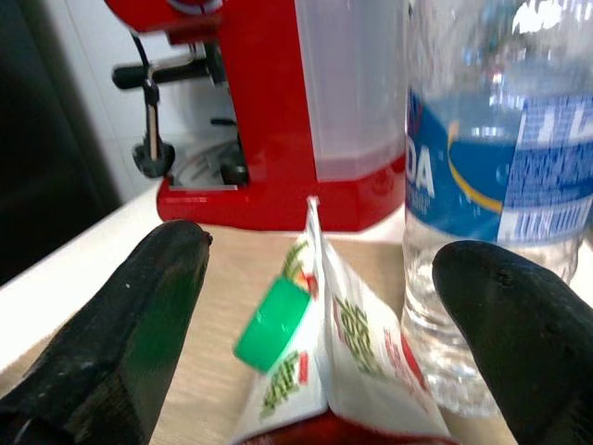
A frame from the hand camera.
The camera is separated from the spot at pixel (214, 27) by 11 in.
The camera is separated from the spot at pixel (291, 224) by 13 in.
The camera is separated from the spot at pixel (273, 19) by 10 in.
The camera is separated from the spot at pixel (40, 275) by 13 in.
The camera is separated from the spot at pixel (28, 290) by 13 in.
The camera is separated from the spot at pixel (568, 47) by 3 in.
